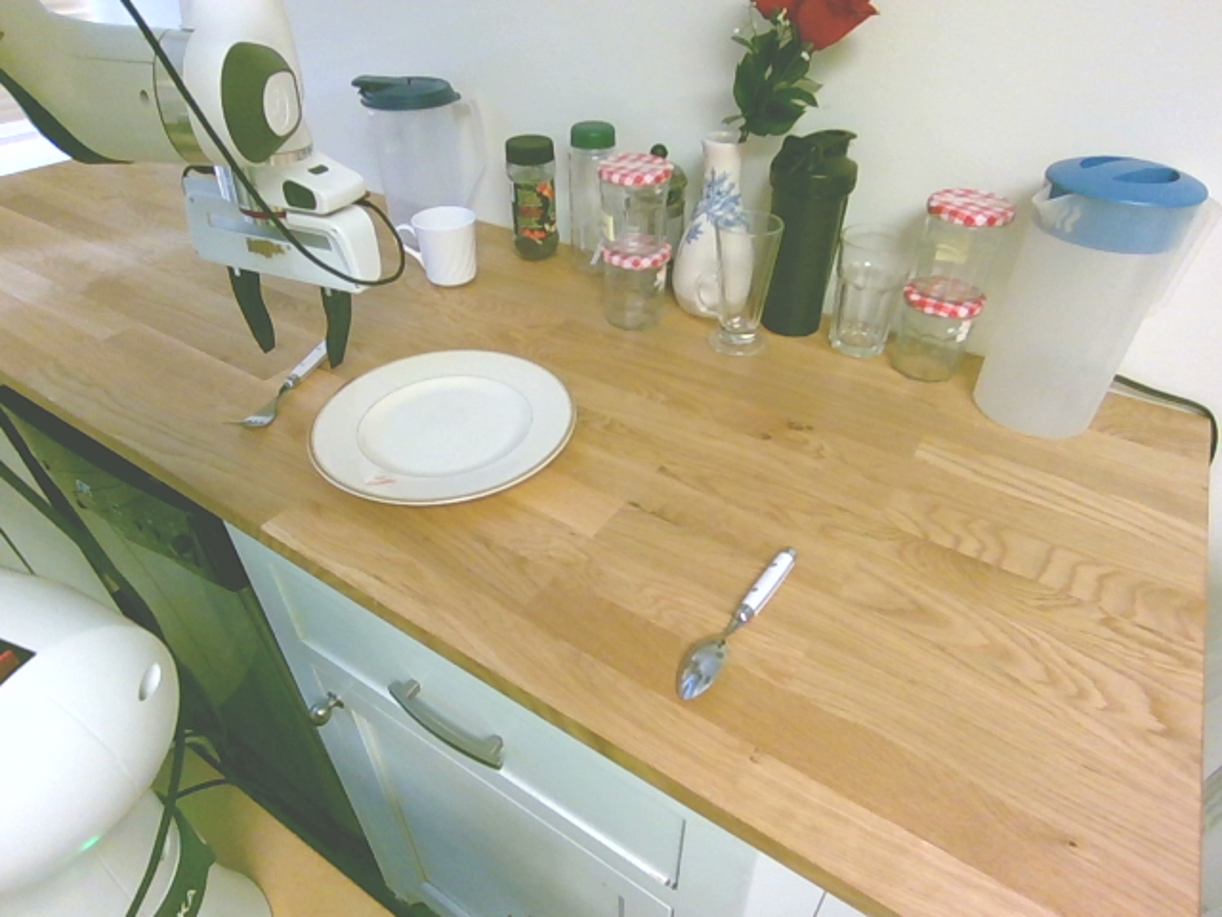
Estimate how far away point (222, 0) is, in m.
0.582
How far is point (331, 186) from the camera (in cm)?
67.8
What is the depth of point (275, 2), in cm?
61.9
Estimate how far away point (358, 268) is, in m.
0.710
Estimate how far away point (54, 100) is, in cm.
53.5
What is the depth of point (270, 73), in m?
0.573
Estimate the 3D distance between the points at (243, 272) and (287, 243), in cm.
8.1
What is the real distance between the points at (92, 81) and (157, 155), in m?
0.059
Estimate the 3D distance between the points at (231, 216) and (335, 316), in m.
0.130
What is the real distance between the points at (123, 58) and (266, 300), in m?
0.287
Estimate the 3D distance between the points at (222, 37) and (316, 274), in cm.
21.7
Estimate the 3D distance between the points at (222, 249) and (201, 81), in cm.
23.6
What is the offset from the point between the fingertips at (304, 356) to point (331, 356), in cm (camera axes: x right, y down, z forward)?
3.9, 0.4, -2.8
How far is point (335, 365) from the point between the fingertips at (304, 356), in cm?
4.8
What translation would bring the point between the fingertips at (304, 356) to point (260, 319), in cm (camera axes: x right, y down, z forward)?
-3.9, -3.6, -1.9
